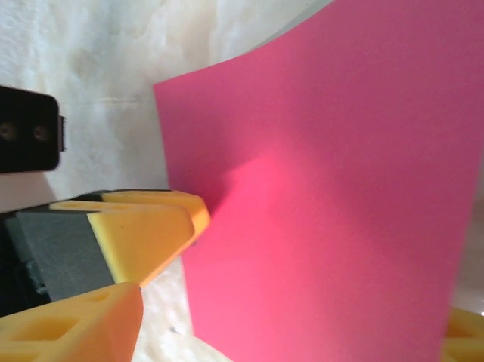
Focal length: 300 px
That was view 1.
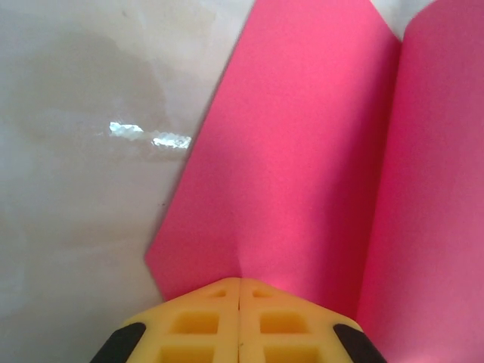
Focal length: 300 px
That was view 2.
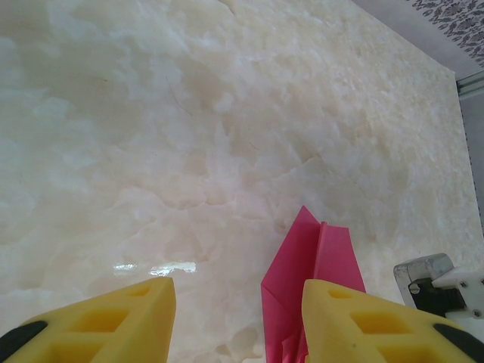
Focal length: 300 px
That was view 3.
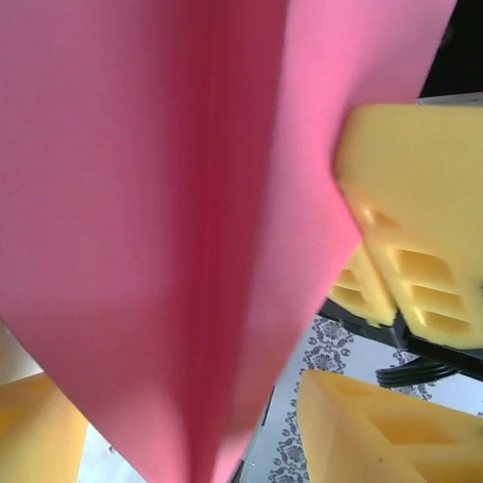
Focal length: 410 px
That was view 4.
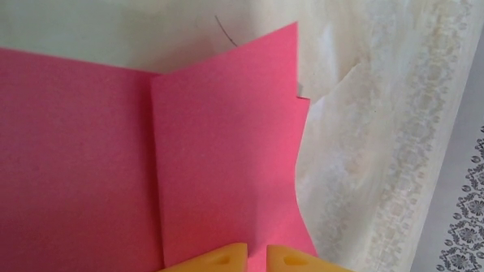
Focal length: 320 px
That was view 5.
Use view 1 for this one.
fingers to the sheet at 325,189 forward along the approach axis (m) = 0.041
